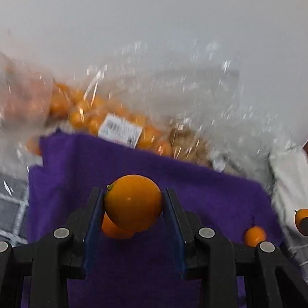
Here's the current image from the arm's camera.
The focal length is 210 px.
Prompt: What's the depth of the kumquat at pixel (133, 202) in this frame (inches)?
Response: Estimated at 4.3 inches.

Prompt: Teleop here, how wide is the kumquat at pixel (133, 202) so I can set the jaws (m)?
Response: 0.034 meters, roughly.

